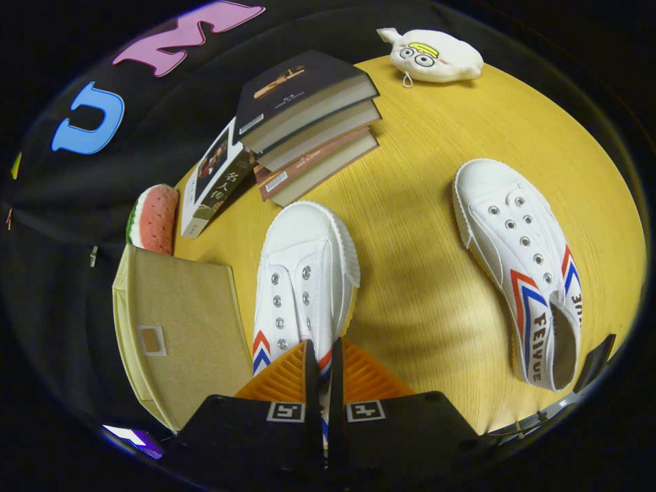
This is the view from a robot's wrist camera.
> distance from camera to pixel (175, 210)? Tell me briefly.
58.3 centimetres.
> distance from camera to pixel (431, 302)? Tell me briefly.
19.6 centimetres.
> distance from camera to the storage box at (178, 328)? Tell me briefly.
20.8 centimetres.
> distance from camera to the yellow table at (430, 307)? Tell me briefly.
19.5 centimetres.
